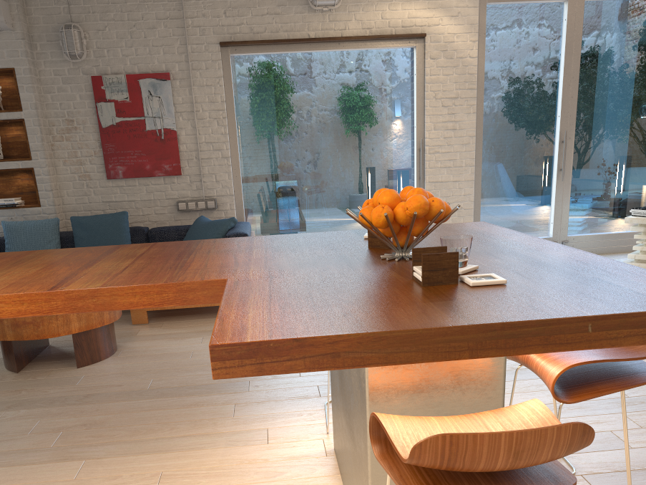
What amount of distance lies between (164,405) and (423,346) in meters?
2.42

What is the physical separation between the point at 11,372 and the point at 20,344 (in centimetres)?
19

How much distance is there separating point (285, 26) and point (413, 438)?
5840 millimetres

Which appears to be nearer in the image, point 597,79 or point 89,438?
point 89,438

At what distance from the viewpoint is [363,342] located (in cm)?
121

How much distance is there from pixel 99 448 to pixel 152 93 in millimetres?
4419

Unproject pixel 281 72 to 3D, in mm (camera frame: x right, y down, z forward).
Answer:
(-416, -1656, 6692)

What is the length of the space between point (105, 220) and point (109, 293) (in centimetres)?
447

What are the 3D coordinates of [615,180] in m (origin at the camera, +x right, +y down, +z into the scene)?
(3.23, -0.67, 7.17)

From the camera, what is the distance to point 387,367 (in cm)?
157

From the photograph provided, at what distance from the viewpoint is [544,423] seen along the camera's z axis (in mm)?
1309

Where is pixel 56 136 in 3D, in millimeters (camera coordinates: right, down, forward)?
(-2630, -1017, 6463)

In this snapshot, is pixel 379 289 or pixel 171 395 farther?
pixel 171 395

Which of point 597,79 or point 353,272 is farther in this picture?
point 597,79

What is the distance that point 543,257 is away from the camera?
193 centimetres

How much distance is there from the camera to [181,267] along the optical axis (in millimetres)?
2102

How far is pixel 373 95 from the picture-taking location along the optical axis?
22.3ft

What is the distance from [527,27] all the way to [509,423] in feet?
20.7

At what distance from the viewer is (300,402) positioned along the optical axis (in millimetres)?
3236

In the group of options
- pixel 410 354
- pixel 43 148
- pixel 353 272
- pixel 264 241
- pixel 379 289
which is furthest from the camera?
pixel 43 148

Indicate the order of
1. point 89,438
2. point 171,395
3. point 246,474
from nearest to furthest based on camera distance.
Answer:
point 246,474, point 89,438, point 171,395

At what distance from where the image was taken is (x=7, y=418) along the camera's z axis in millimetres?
3211

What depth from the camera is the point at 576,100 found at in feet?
22.8
